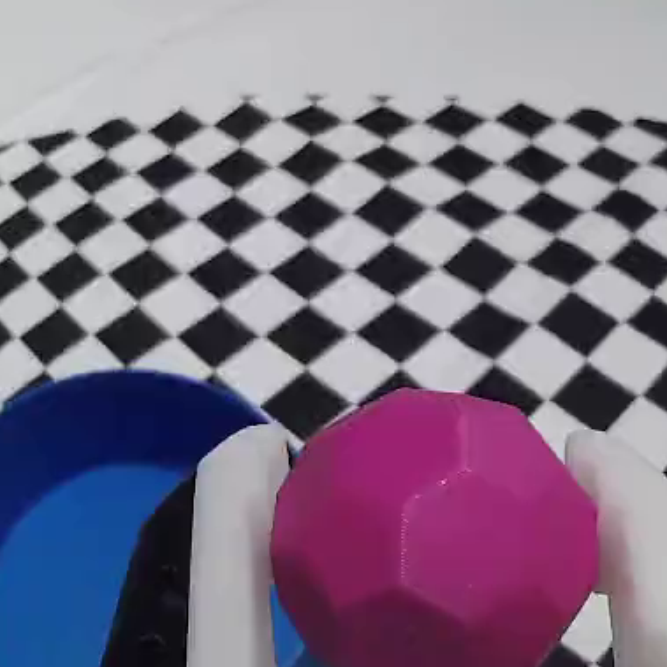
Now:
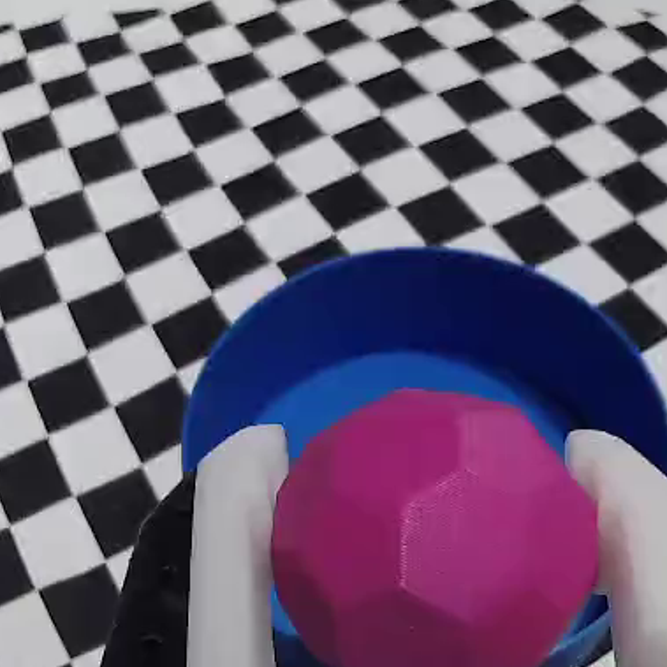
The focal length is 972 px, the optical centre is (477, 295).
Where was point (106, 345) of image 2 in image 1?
out of view
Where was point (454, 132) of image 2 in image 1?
[139, 254]
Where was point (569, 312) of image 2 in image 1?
[223, 409]
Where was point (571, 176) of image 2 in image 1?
[245, 275]
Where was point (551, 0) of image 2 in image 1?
[222, 105]
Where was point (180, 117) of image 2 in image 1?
out of view
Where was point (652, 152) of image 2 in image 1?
[321, 235]
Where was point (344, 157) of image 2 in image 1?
[47, 296]
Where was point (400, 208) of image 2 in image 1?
[97, 335]
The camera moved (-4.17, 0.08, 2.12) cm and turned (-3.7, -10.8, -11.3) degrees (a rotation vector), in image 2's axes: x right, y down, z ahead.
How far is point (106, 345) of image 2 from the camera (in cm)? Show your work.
In image 1: out of view, so can't triangulate
Depth by eye ≈ 24.5 cm
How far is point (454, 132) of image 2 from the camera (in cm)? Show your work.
In image 1: (139, 254)
Lens distortion: too large to triangulate
Depth by eye ≈ 30.8 cm
